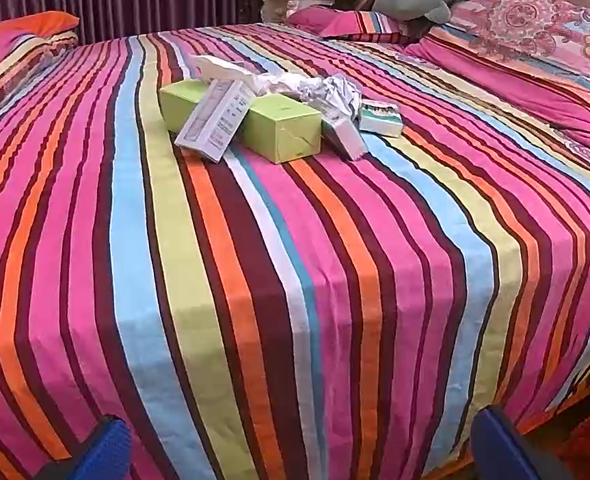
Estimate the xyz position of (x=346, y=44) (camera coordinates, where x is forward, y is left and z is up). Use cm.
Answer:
(114.9, -15.0, 58.4)

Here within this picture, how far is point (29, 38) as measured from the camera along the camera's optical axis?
906 mm

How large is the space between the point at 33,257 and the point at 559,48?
97.9cm

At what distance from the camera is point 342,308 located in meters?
0.300

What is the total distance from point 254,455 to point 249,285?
0.161 metres

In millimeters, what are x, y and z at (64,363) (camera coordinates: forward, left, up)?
(248, 159, -79)

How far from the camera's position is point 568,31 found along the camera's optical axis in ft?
2.301

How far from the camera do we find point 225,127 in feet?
1.359

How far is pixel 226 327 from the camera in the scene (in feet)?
0.911

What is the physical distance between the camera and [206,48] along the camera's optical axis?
3.450 feet

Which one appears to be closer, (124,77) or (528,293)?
(528,293)

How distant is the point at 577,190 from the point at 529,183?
2.96 inches

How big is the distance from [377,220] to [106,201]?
243mm

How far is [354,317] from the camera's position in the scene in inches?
11.95

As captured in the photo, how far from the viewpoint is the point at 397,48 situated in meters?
1.131

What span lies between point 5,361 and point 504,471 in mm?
299

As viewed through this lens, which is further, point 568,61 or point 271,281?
point 568,61

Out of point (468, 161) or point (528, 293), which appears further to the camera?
point (468, 161)

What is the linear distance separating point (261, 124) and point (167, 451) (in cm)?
31.8

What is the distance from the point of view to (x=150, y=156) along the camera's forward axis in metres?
0.440

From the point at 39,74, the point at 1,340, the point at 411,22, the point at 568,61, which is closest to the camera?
the point at 1,340

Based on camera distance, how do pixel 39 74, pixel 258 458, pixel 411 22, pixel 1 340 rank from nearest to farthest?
pixel 1 340
pixel 258 458
pixel 39 74
pixel 411 22

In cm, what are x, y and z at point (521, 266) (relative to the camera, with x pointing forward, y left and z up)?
(34.5, -20.8, -1.8)
